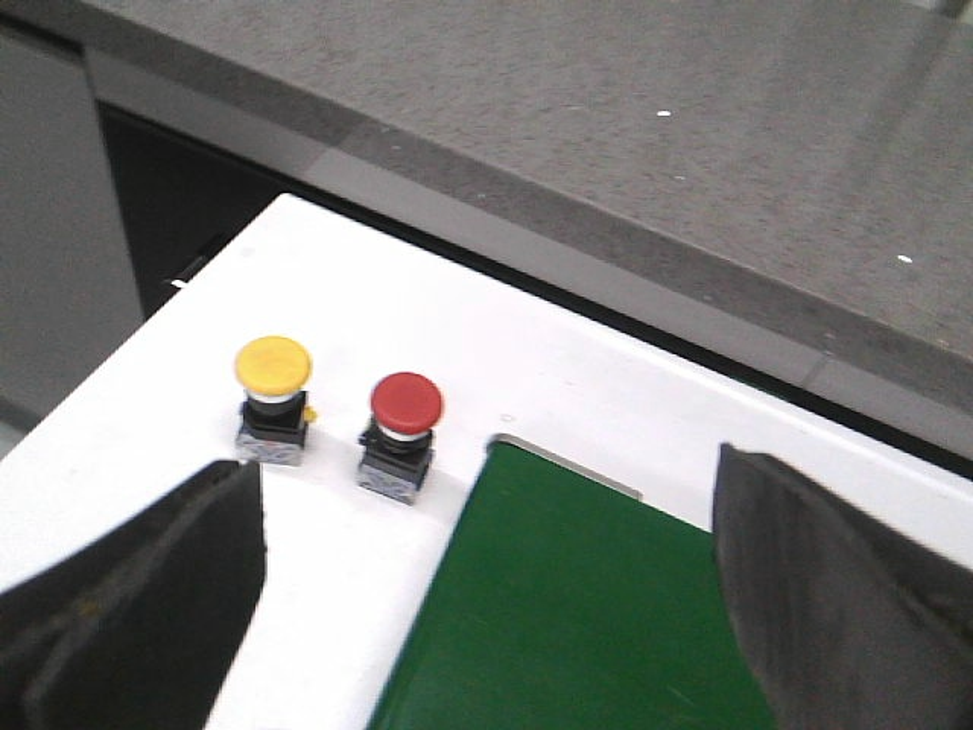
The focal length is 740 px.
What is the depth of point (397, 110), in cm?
52.2
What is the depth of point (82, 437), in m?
0.413
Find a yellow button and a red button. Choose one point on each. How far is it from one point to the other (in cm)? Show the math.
Yellow button: pixel (271, 364), depth ≈ 37.9 cm
Red button: pixel (406, 399), depth ≈ 38.1 cm
Difference across the image ≈ 7.1 cm
Depth difference = 38.1 - 37.9 = 0.2 cm
Total distance = √(difference across the image² + depth difference²) = √(7.1² + 0.2²) = 7.1 cm
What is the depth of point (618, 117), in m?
0.573
